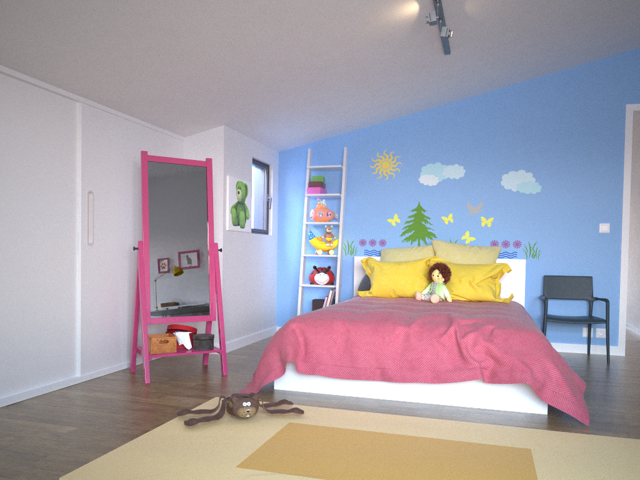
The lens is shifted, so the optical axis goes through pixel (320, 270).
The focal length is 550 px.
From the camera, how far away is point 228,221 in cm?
451

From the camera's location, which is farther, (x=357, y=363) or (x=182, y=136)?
(x=182, y=136)

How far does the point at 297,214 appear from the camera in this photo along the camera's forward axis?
18.2ft

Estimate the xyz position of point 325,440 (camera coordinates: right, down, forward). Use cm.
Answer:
(2, 75, 243)

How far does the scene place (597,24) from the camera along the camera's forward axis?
12.9 ft

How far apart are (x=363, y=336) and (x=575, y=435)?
1.19 m

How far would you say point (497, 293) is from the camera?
4.45m

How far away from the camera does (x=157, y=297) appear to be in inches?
143

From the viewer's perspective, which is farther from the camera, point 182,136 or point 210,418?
point 182,136

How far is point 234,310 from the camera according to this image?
4.69m

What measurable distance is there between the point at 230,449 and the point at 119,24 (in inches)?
81.0

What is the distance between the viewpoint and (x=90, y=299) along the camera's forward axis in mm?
3526

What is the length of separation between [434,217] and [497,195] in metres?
0.58

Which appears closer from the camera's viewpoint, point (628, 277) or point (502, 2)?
point (502, 2)

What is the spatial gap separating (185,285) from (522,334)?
2.15 meters

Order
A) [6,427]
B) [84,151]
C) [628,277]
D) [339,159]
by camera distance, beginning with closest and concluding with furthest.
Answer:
[6,427] < [84,151] < [339,159] < [628,277]

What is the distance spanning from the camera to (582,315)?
4.81 meters

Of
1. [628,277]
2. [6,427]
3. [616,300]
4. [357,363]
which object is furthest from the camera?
[628,277]

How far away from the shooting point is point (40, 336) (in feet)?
10.4

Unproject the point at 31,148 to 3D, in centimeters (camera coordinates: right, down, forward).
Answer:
(-160, -68, 306)

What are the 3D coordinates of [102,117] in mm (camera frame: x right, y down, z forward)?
(-1411, -993, 3585)

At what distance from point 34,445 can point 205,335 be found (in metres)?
1.49

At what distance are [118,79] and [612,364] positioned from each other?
4.09 m
